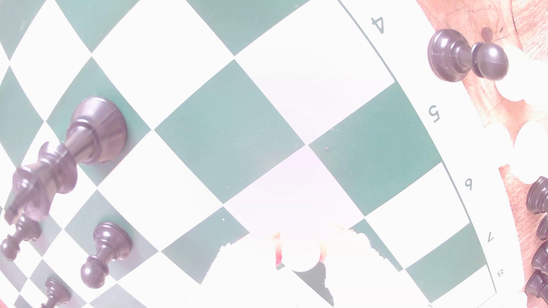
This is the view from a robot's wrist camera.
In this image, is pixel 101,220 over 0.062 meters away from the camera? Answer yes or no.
Yes
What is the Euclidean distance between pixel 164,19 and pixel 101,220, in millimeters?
~87 millimeters
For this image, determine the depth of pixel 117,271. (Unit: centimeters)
~14.0 centimeters
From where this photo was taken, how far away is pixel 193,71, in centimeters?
~10.5 centimeters
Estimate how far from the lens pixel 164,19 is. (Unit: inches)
~3.8 inches
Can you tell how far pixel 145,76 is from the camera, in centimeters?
~10.5 centimeters
